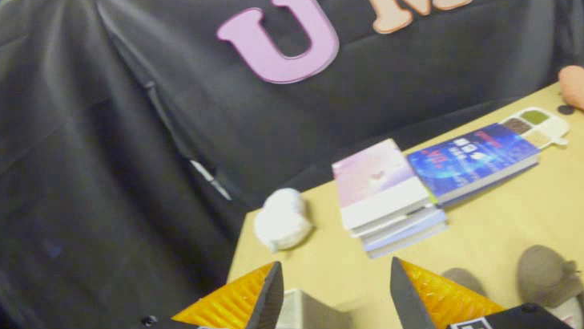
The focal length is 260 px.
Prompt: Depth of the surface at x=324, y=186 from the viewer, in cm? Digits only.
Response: 76.2

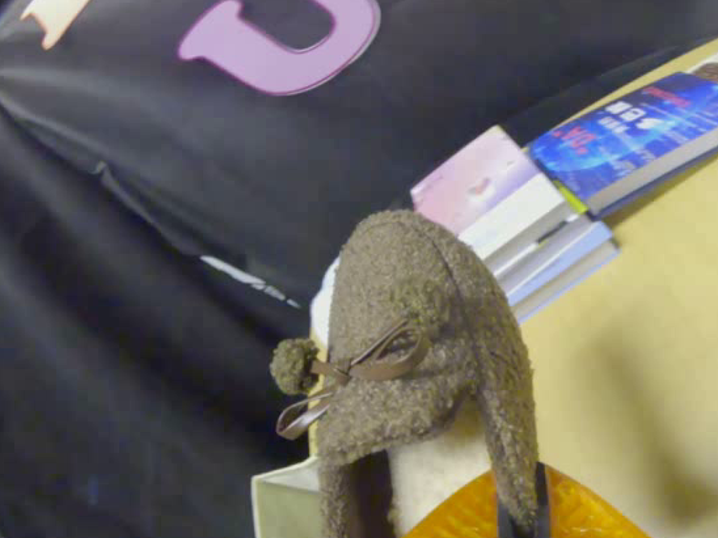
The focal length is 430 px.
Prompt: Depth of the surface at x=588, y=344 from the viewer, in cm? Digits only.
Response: 35.6

